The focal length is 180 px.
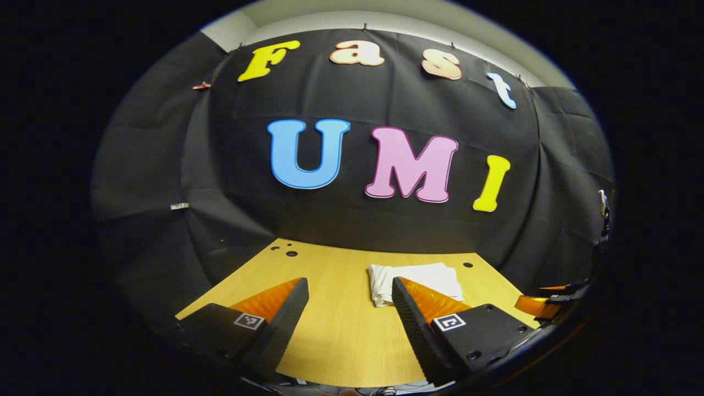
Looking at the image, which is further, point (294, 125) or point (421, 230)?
point (421, 230)

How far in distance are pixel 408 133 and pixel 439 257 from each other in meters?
0.68

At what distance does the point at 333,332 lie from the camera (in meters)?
0.34

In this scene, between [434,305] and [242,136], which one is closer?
[434,305]

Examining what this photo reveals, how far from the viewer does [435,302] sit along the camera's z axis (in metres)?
0.10

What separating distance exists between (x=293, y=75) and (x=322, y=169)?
0.49 m

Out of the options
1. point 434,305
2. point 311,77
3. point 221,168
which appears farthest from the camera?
point 221,168

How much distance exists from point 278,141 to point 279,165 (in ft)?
0.36

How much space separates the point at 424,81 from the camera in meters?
0.51

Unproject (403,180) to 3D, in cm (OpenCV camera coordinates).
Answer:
(20.0, -9.5, 65.8)

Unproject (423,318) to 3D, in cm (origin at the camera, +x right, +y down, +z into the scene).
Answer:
(4.5, 8.2, 8.0)

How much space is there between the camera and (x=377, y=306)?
45.1 centimetres

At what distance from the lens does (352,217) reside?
2.407 feet

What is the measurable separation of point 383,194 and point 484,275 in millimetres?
660

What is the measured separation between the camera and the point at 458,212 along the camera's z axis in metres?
0.69

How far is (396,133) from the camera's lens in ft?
1.95

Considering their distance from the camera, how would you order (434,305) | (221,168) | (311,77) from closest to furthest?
(434,305) → (311,77) → (221,168)

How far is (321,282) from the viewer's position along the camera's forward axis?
0.56 meters

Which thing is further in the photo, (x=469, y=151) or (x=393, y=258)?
(x=393, y=258)

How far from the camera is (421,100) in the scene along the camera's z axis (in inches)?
21.45

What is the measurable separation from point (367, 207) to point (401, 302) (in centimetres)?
60.0

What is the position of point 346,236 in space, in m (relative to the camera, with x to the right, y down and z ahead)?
(-0.023, 0.173, 0.772)

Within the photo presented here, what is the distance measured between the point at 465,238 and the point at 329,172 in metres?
0.74
